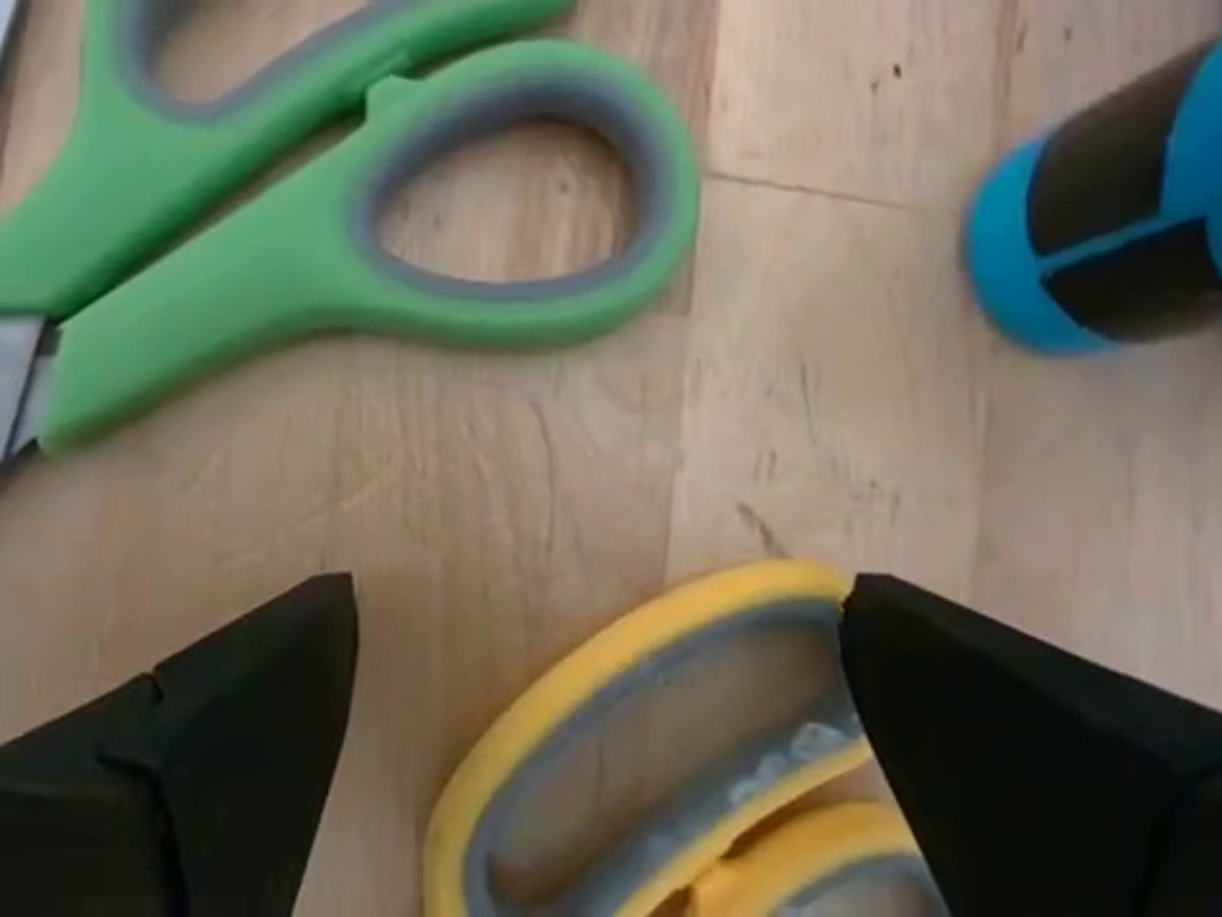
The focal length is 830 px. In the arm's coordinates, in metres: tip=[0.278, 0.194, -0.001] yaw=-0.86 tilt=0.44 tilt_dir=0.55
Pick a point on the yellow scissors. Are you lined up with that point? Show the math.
Yellow scissors: pixel (655, 750)
Spot straight below the gripper: (589, 603)
Gap right in the image: about 0.010 m
Gap up in the image: about -0.021 m
Image right, in the arm's axes = (cos(yaw), sin(yaw)) = (cos(-0.86), sin(-0.86)) = (0.652, -0.758)
Image up, in the arm's axes = (-sin(yaw), cos(yaw)) = (0.758, 0.652)
Move = gap right * image right + gap up * image up = 0.010 * (0.652, -0.758) + (-0.021) * (0.758, 0.652) = (-0.009, -0.021) m
Target = tip + move = (0.278, 0.194) + (-0.009, -0.021) = (0.269, 0.173) m
Length of the move = sqrt((-0.009)^2 + (-0.021)^2) = 0.023 m
Lined up (within 0.02 m)? 0.023 >= 0.02, so no
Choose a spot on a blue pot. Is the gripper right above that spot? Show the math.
Blue pot: pixel (1136, 207)
Spot straight below the gripper: (589, 603)
Gap right in the image: about 0.060 m
Gap up in the image: about 0.048 m
Image right, in the arm's axes = (cos(yaw), sin(yaw)) = (cos(-0.86), sin(-0.86)) = (0.652, -0.758)
Image up, in the arm's axes = (-sin(yaw), cos(yaw)) = (0.758, 0.652)
Move = gap right * image right + gap up * image up = 0.060 * (0.652, -0.758) + 0.048 * (0.758, 0.652) = (0.076, -0.014) m
Target = tip + move = (0.278, 0.194) + (0.076, -0.014) = (0.354, 0.180) m
Length of the move = sqrt(0.076^2 + (-0.014)^2) = 0.077 m
Lined up (within 0.02 m)? 0.077 >= 0.02, so no
